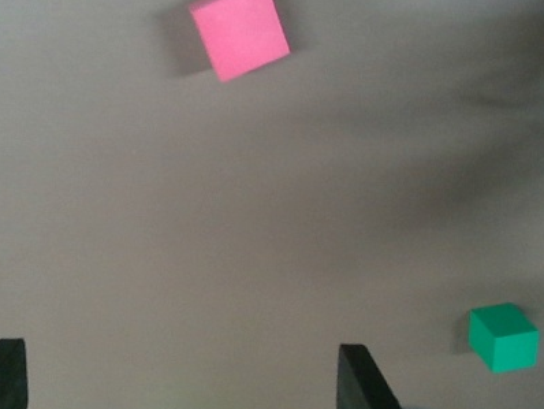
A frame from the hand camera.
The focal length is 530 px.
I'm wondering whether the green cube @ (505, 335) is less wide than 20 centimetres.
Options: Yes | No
Yes
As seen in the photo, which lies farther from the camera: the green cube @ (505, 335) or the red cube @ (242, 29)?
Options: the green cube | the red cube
the green cube
